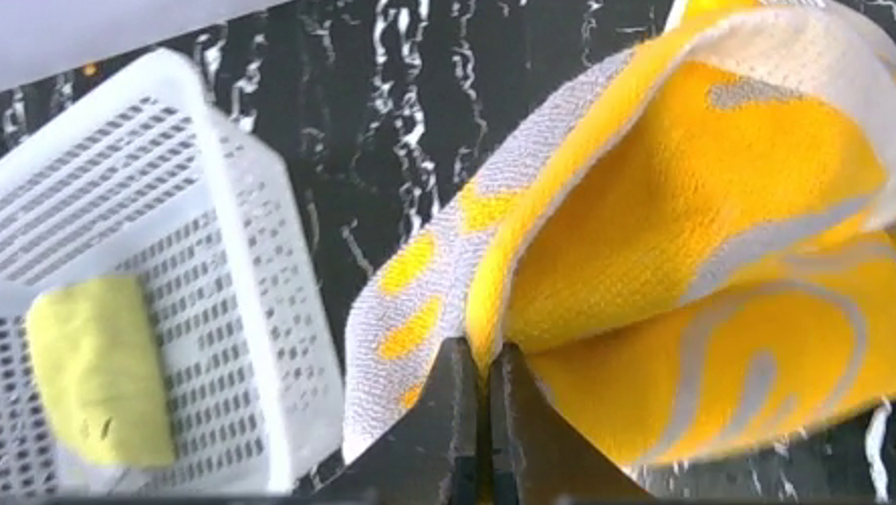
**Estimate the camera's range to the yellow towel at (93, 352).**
50.2 cm

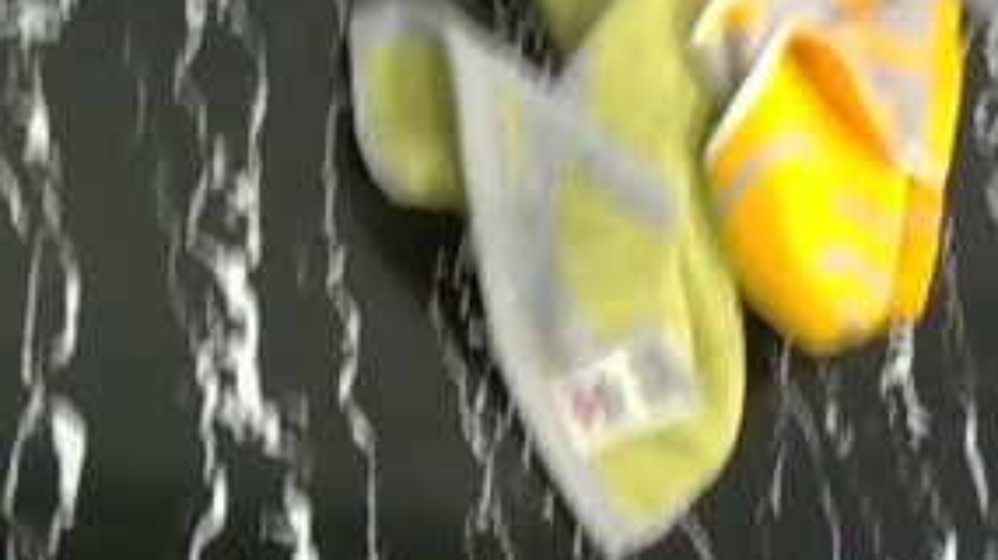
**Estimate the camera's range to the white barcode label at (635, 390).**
47.9 cm

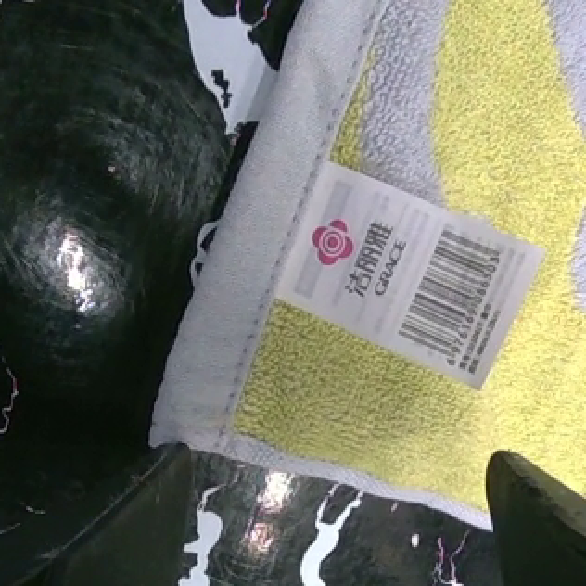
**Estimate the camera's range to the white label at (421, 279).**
14.4 cm

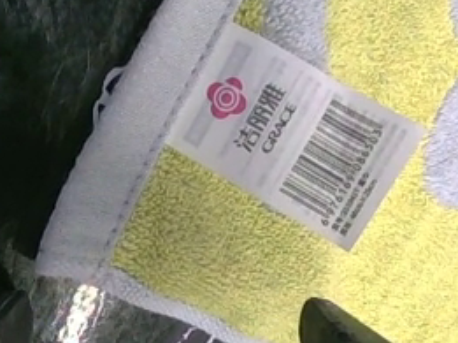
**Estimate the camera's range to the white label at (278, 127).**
14.8 cm

